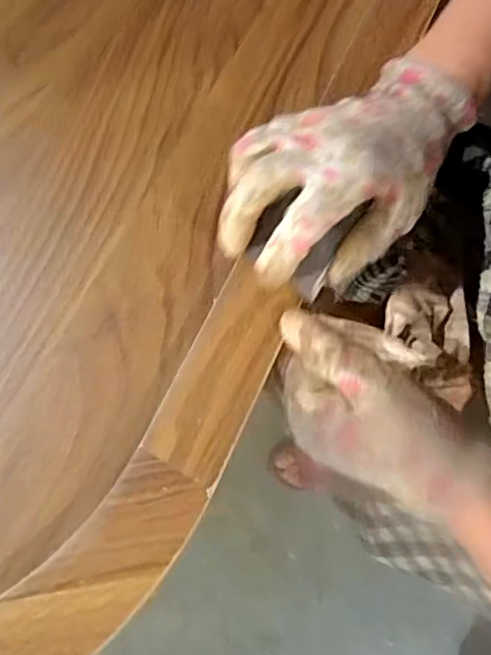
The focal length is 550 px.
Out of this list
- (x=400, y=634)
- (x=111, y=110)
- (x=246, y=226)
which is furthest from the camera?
(x=400, y=634)

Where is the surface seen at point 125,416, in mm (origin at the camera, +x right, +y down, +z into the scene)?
(-69, 46, 326)

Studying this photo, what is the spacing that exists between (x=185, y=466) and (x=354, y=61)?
284 millimetres

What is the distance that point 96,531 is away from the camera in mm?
303

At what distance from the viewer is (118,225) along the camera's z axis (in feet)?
1.130

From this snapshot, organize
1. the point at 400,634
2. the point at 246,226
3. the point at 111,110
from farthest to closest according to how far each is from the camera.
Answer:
the point at 400,634 → the point at 111,110 → the point at 246,226

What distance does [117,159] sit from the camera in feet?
1.163

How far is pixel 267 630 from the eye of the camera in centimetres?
119.0

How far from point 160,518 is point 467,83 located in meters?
0.285

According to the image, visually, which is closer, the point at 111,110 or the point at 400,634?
the point at 111,110

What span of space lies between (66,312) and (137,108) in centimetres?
15.4

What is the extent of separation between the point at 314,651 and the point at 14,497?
3.342ft

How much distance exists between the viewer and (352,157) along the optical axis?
28.0 cm

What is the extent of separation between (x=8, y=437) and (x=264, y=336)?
0.497 feet

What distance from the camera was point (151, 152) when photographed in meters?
0.357

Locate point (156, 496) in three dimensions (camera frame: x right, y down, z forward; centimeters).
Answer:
(-4.8, 8.0, 30.8)

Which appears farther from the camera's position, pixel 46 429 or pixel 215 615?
pixel 215 615

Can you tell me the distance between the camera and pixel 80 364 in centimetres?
32.8

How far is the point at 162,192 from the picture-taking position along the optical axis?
1.150 feet

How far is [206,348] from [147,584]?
0.113m

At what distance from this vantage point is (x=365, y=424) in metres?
0.314

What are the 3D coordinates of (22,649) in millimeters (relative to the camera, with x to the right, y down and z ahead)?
(-105, 141, 291)
